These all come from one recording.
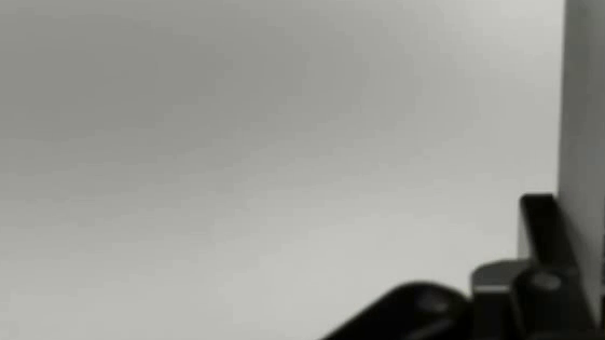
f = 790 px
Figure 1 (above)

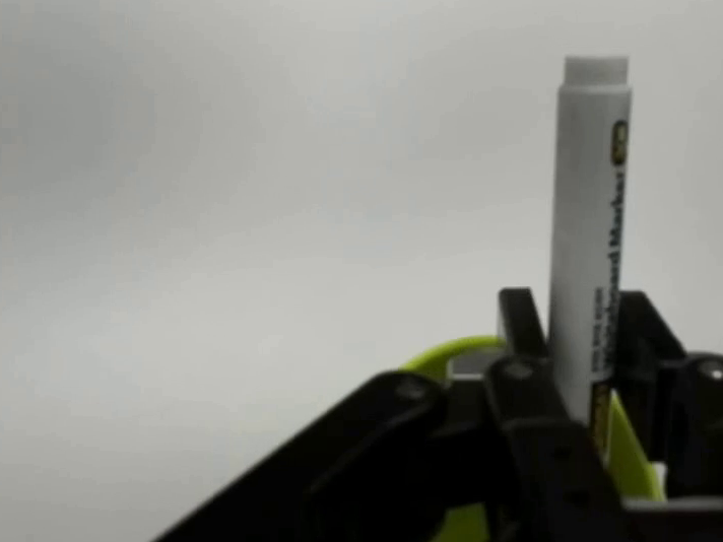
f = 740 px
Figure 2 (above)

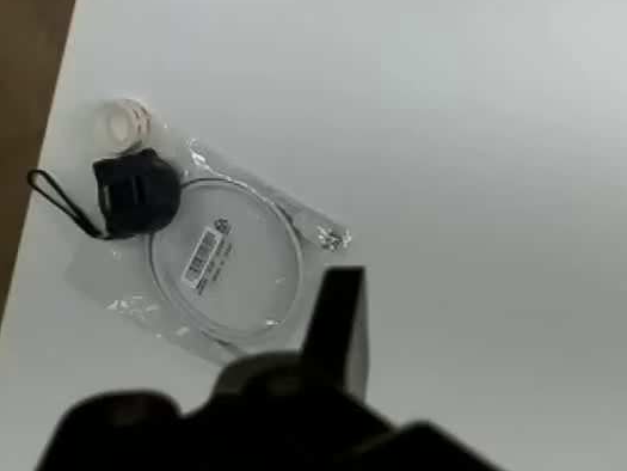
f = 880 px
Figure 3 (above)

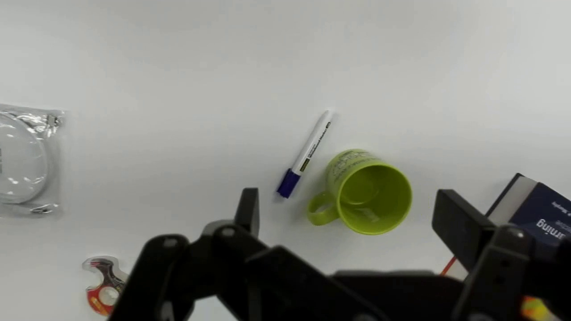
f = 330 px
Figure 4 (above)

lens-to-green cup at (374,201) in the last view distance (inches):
17.6
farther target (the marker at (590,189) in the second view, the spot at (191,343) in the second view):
spot at (191,343) in the second view
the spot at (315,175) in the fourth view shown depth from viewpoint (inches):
18.0
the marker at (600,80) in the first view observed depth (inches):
5.6
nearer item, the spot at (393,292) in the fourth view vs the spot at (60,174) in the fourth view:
spot at (393,292) in the fourth view
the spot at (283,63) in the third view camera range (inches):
26.5
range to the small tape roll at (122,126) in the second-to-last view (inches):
28.2
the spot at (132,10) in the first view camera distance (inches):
16.8
